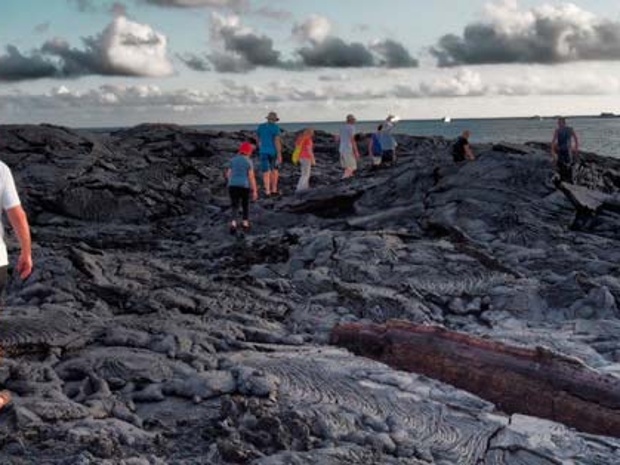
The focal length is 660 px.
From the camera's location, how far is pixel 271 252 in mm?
11272

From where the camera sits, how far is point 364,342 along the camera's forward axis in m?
6.46

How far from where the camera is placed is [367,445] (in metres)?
4.49

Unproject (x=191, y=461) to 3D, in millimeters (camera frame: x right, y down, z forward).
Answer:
(-739, 1425, 4100)

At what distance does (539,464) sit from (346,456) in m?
1.33

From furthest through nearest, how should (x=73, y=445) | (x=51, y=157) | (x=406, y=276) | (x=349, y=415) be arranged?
(x=51, y=157), (x=406, y=276), (x=349, y=415), (x=73, y=445)

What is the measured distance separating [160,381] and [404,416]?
1.94 meters

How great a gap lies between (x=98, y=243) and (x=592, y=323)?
29.7ft

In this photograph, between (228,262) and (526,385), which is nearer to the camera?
(526,385)

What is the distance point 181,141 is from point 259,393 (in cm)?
2315

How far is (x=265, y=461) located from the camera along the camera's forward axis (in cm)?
406

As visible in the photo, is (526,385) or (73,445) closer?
(73,445)

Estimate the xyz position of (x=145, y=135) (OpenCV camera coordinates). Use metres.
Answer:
(-7.14, -4.21, 28.52)

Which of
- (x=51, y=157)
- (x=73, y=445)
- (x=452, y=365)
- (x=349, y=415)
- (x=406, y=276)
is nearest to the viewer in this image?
(x=73, y=445)

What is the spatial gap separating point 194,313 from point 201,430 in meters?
3.15

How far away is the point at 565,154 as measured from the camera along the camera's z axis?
16.1 meters

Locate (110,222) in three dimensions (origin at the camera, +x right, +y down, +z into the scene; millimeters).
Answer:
(-4793, -231, 15708)

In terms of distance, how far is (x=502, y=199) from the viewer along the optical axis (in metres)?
13.3

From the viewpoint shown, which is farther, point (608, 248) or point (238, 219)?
point (238, 219)

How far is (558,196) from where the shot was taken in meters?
13.3

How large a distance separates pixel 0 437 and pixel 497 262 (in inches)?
311

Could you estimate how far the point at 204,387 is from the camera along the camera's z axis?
5.09 m

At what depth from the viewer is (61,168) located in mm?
18470
